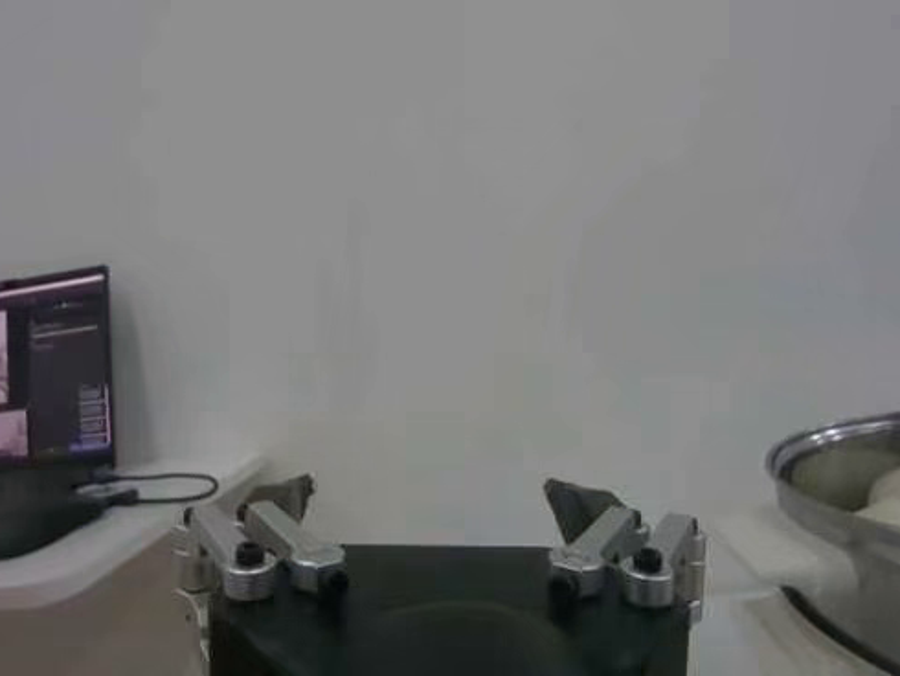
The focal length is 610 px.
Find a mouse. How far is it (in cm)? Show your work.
Pixel: (15, 529)
Endpoints: (34, 502), (41, 546)
Span in pixels = √((41 - 34)² + (546 - 502)²) = 45 px
Actual span ≈ 3.7 cm
Depth = focal length · actual span / span in pixels = 610 · 3.7 / 45 = 50.2 cm
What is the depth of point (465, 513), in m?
0.694
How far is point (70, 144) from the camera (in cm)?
76.3
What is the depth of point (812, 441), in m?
0.445
